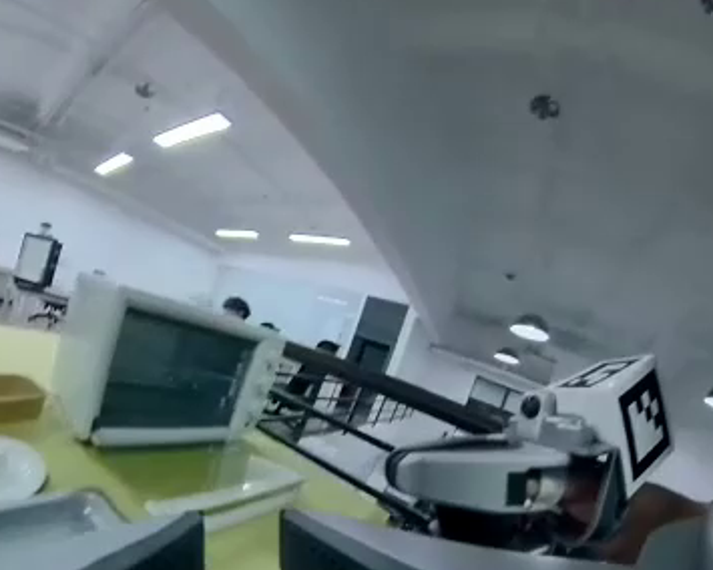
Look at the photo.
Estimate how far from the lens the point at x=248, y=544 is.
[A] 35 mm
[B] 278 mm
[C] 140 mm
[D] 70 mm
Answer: [B]
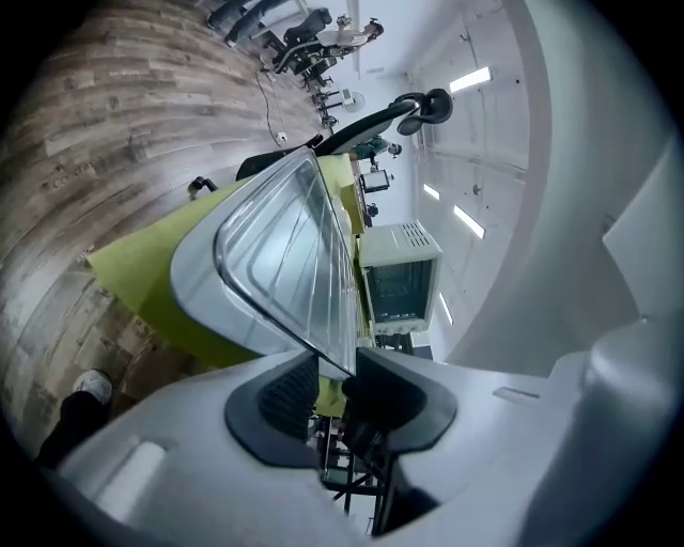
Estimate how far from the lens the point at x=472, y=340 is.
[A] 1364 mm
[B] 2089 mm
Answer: [B]
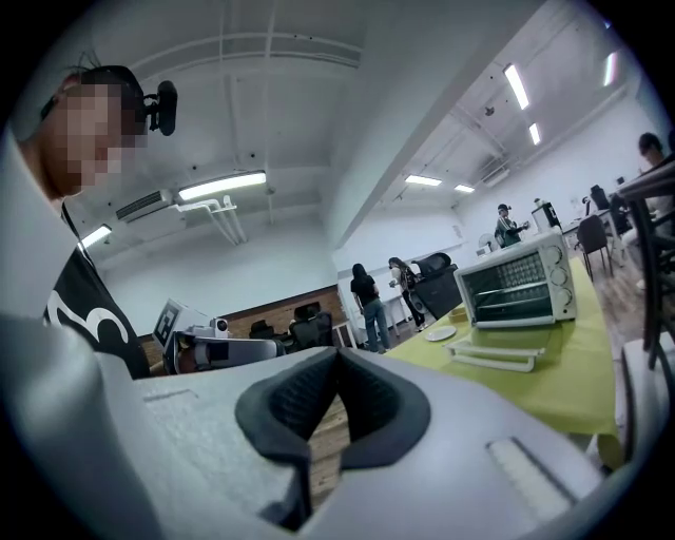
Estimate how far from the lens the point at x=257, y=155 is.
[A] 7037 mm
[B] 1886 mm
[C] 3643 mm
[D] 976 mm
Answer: [B]
